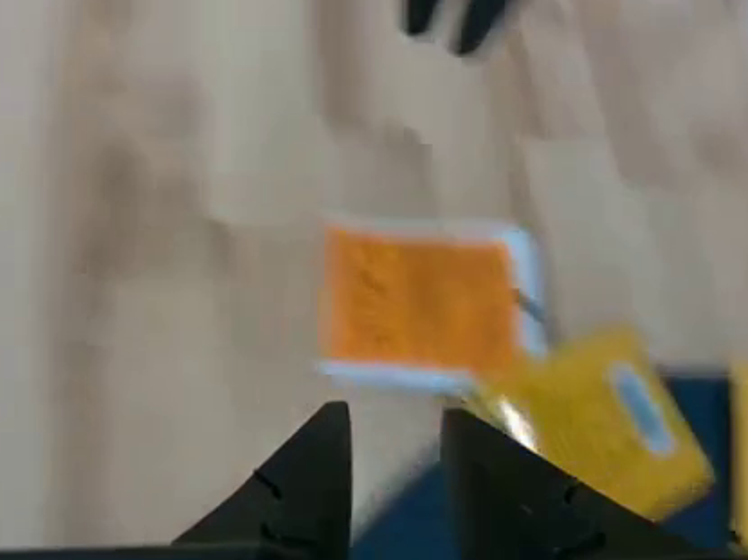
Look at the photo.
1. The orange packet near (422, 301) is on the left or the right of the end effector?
right
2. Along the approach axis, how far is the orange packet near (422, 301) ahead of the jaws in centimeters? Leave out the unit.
10.8
